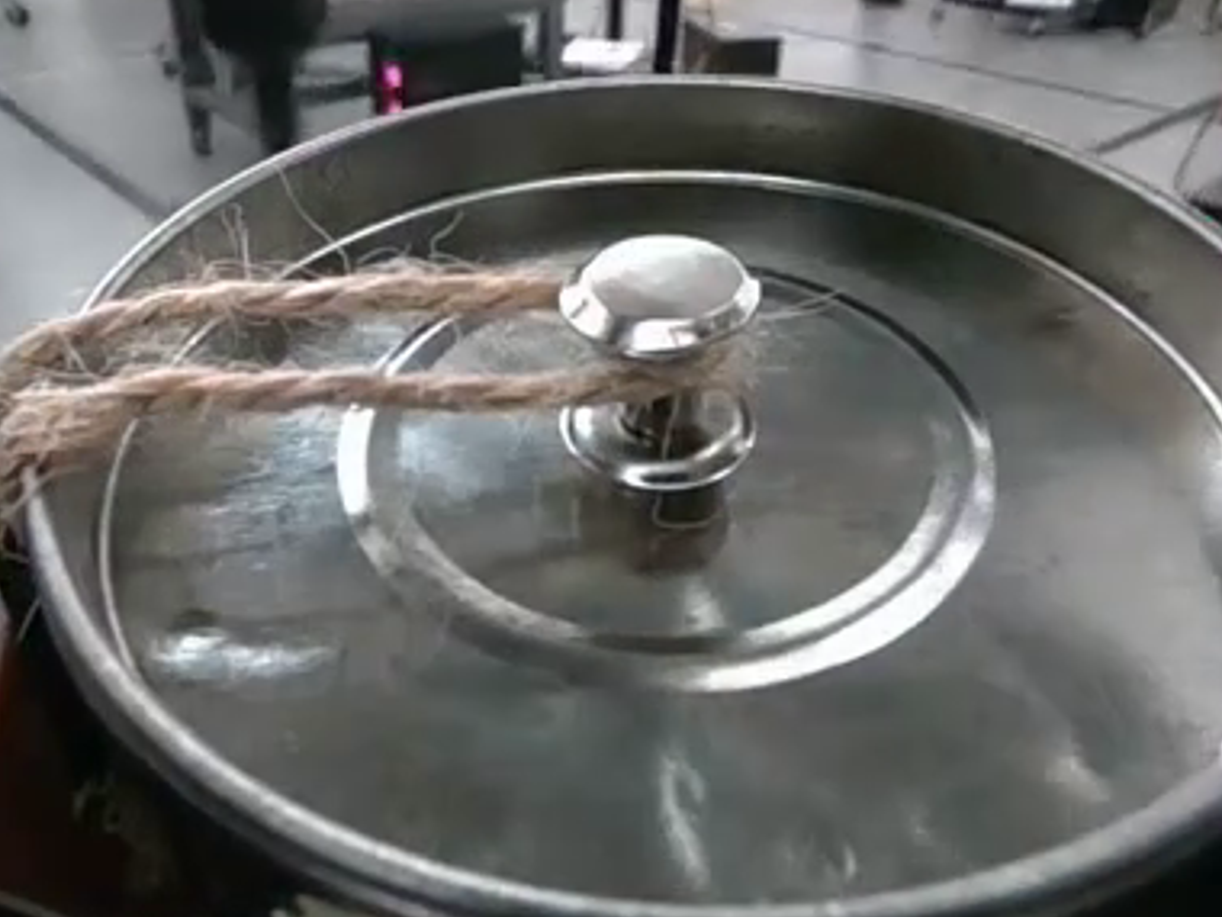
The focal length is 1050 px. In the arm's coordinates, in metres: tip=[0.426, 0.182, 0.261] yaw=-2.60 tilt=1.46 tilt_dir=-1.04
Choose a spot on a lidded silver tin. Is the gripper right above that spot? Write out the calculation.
Lidded silver tin: at (693, 500)
Spot straight below the gripper: (633, 625)
Gap right in the picture: about 0.003 m
Gap up in the picture: about -0.007 m (as if seen from straight overhead; perspective puts the point's pixel above the landing spot)
Picture right, in the arm's axes = (cos(yaw), sin(yaw)) = (cos(-2.60), sin(-2.60)) = (-0.857, -0.516)
Picture up, in the arm's axes = (-sin(yaw), cos(yaw)) = (0.516, -0.857)
Move = gap right * picture right + gap up * picture up = 0.003 * (-0.857, -0.516) + (-0.007) * (0.516, -0.857) = (-0.006, 0.004) m
New position = tip + move = (0.426, 0.182) + (-0.006, 0.004) = (0.420, 0.186) m
Length of the move = sqrt((-0.006)^2 + 0.004^2) = 0.007 m
Lined up (within 0.02 m)? 0.007 < 0.02, so yes
